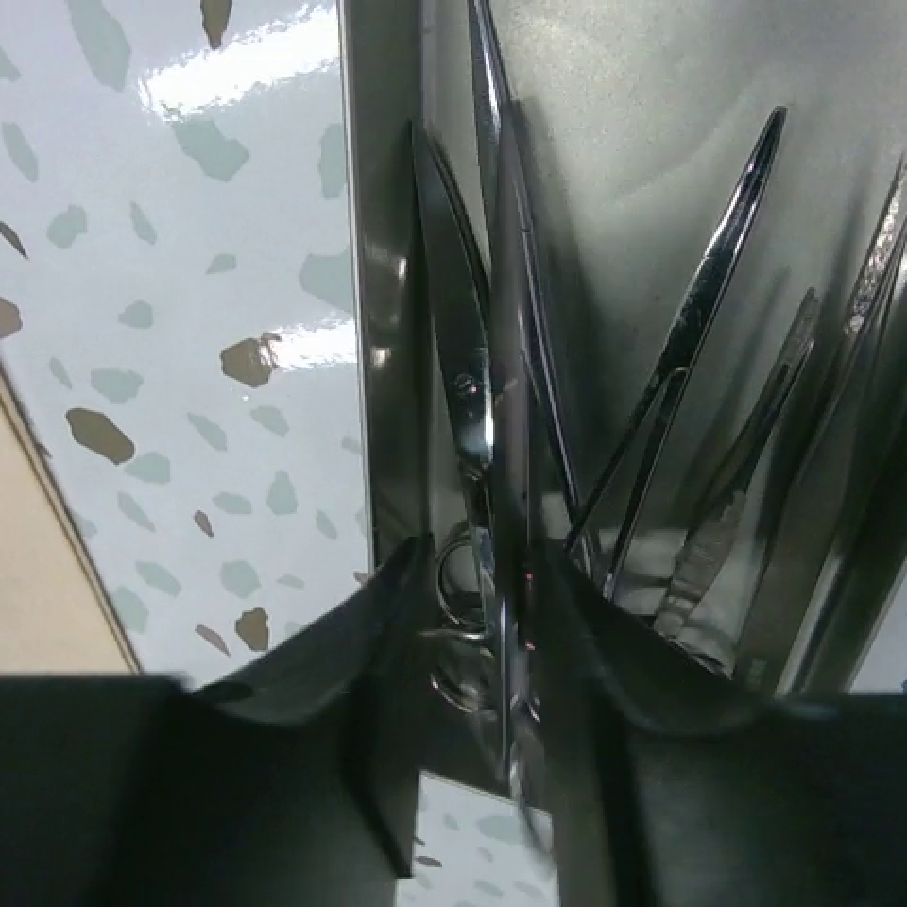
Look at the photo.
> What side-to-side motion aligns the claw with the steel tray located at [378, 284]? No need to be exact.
left by 2 cm
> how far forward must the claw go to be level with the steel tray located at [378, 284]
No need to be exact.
approx. 3 cm
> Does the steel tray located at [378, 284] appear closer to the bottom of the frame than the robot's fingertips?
no
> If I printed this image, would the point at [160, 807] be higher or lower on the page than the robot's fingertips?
lower
